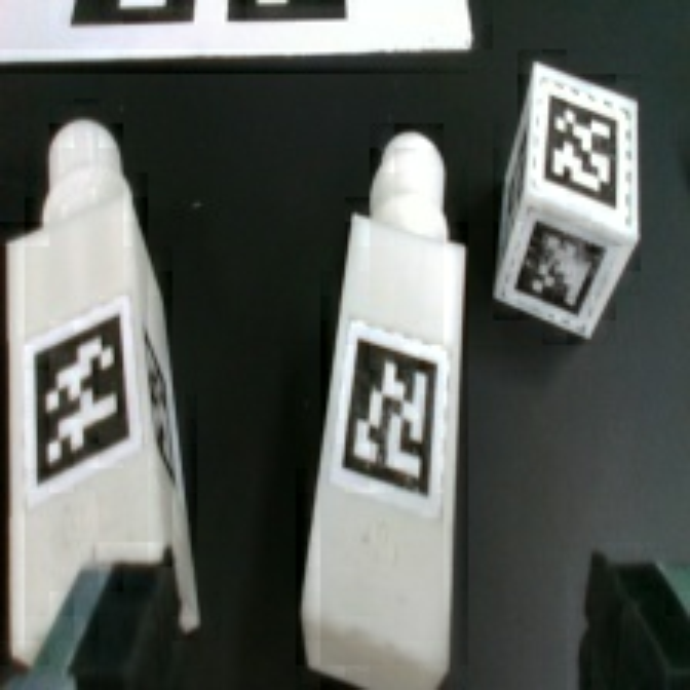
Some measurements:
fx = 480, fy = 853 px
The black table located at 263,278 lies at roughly 160 mm from the camera.
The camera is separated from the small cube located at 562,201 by 135 mm.
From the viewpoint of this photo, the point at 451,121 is 183 mm away.
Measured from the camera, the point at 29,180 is 168 mm away.
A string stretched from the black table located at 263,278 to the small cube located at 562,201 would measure 91 mm.
